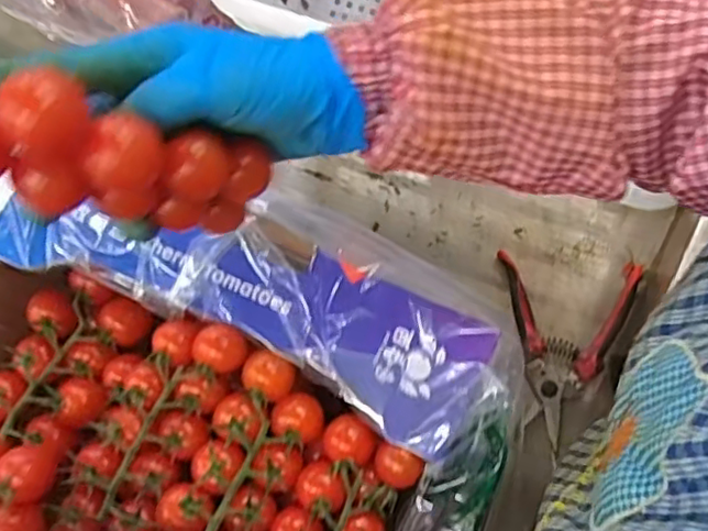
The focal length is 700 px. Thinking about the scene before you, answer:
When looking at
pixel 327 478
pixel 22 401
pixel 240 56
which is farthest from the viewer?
pixel 22 401

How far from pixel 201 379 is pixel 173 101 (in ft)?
0.547

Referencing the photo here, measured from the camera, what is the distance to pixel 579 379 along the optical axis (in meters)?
0.554

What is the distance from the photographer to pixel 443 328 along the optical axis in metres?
0.384

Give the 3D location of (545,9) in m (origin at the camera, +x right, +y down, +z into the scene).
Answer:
(0.084, -0.112, 0.302)

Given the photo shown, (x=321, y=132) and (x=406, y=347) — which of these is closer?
(x=321, y=132)

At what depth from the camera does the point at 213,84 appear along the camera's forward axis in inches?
11.32

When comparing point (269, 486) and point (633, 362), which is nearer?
point (633, 362)

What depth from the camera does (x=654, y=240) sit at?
59.6cm

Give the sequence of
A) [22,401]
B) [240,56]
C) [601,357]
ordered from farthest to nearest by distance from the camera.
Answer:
[601,357] → [22,401] → [240,56]

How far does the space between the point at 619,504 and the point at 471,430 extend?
121 mm

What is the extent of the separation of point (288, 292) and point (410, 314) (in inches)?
2.75

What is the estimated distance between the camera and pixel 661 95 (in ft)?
1.013

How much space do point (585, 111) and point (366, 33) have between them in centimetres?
10.3

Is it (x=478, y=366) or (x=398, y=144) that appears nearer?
(x=398, y=144)

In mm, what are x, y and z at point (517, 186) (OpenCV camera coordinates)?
(83, -40, 346)

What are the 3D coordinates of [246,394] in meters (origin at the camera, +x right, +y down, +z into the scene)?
(-0.058, 0.071, 0.388)

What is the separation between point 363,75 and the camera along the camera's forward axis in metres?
0.310

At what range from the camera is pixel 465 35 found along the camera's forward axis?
0.978 feet

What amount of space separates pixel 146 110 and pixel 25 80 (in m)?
0.042

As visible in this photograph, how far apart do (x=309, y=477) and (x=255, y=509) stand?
3.2cm

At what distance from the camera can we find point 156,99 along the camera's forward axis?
11.12 inches

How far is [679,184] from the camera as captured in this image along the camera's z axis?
32.3 cm
